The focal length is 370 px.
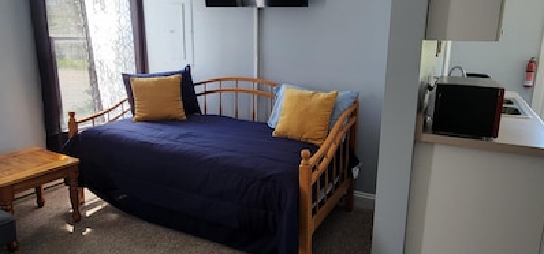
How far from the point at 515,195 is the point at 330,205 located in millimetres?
1078

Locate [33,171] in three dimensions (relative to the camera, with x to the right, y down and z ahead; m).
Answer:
(-1.52, 0.28, 2.45)

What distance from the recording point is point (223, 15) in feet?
11.0

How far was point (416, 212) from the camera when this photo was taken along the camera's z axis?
1.91 metres

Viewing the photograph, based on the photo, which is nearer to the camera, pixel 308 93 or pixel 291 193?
pixel 291 193

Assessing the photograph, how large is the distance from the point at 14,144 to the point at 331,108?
8.24 feet

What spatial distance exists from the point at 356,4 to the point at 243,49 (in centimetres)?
107

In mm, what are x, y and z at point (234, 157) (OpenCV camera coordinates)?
(-224, 185, 2285)

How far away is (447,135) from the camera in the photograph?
69.4 inches

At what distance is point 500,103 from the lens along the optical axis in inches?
65.0

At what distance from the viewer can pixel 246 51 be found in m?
3.33

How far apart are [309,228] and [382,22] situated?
1.58 metres

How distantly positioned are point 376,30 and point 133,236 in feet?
7.34

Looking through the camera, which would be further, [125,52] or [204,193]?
[125,52]

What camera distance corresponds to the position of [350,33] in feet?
9.28

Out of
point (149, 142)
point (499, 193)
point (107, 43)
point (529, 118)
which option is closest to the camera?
point (499, 193)

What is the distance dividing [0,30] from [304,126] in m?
2.37

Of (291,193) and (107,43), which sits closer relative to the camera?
(291,193)

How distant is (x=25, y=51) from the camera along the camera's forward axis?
9.90 feet

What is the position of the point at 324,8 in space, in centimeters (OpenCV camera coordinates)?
(42, -93, 289)

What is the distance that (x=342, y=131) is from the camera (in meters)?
2.37

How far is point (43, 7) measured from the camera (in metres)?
2.94

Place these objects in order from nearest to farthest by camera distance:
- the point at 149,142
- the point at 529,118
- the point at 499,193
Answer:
the point at 499,193 → the point at 529,118 → the point at 149,142
